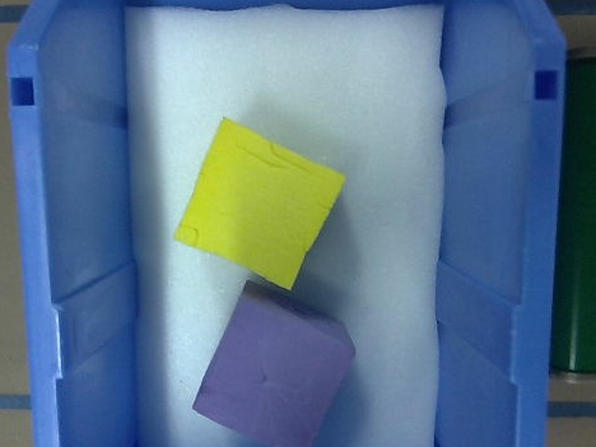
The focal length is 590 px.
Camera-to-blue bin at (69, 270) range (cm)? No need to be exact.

About 24 cm

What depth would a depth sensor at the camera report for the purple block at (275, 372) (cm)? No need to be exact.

About 27 cm

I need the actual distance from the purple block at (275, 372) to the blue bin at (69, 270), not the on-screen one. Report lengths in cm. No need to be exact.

About 10 cm

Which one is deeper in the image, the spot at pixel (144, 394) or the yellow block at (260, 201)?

The spot at pixel (144, 394)

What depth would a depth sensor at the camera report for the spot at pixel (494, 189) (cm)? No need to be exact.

About 25 cm

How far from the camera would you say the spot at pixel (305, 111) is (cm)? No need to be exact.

About 32 cm

